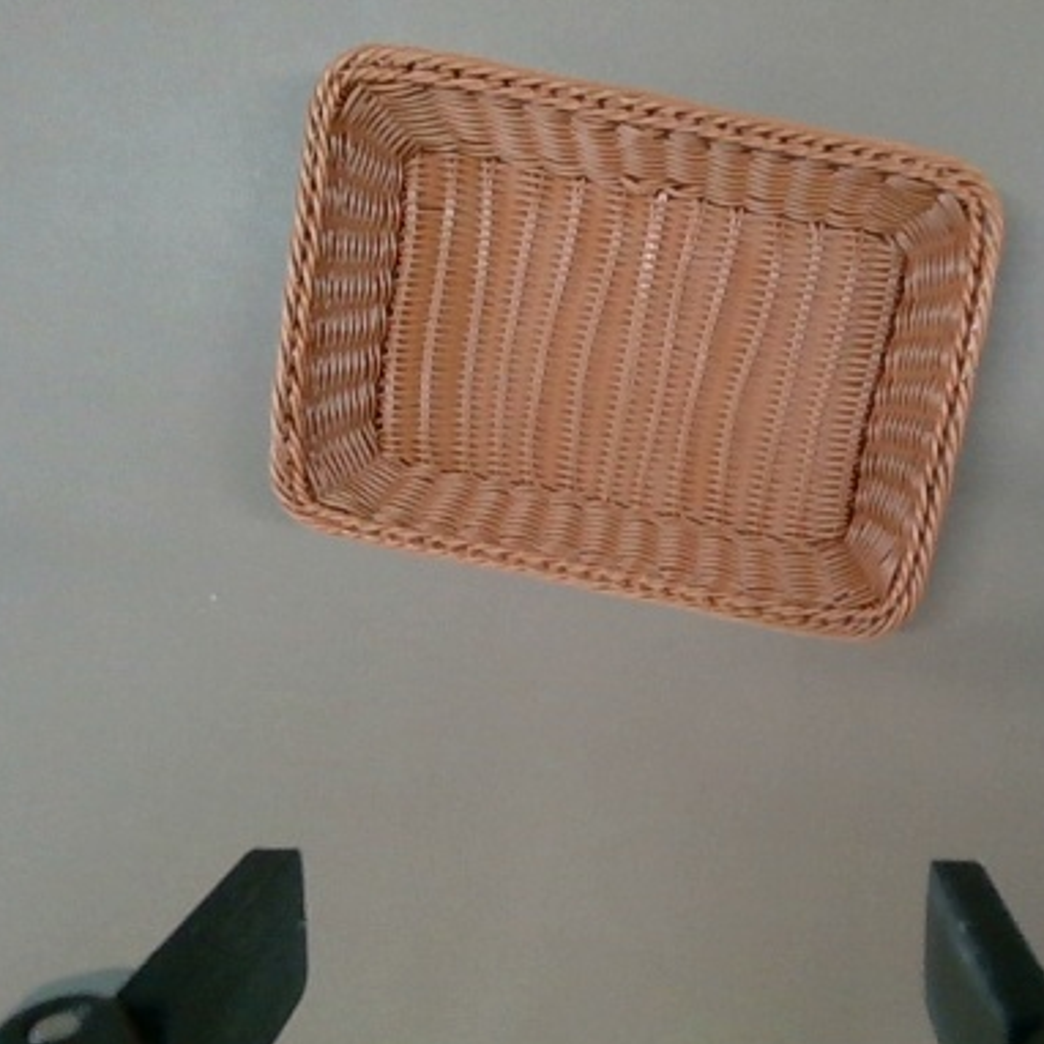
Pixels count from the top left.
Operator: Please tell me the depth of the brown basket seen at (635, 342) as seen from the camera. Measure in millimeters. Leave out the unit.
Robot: 584
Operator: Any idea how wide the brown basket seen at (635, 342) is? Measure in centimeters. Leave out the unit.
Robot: 24.2
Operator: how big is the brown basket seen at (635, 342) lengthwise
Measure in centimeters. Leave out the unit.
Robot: 34.3
